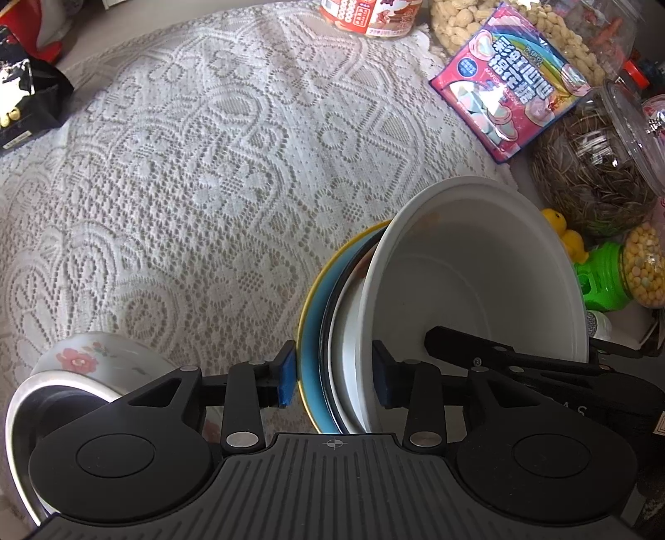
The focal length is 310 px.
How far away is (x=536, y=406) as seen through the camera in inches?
2.51

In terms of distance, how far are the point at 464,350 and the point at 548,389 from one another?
0.174 ft

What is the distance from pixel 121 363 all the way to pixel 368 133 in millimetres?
267

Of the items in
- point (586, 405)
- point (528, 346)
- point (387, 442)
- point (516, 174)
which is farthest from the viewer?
point (516, 174)

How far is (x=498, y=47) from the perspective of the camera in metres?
0.212

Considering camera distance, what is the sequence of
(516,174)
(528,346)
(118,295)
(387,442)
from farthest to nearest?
(516,174), (118,295), (528,346), (387,442)

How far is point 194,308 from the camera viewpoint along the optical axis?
205mm

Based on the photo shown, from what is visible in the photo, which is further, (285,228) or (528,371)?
(285,228)

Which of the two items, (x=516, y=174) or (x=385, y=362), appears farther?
(x=516, y=174)

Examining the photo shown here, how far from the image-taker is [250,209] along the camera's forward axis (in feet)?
0.743

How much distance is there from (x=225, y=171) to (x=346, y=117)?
0.119 m

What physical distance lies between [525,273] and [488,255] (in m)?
0.024

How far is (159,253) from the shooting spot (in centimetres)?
20.8

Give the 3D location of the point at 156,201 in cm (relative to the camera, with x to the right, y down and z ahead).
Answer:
(-14.2, -5.8, 21.5)

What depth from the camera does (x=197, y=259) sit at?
212 millimetres

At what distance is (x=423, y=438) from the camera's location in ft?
0.201

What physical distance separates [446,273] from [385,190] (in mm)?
108

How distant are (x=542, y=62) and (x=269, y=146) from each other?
266 millimetres

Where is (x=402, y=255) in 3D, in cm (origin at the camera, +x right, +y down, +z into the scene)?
(3.4, -0.9, 15.3)

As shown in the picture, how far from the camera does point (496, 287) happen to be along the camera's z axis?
6.43 inches

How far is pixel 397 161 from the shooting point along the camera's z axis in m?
0.257

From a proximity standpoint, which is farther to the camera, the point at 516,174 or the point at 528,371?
the point at 516,174

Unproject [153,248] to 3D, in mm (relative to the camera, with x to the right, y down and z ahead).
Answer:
(-137, -19, 208)
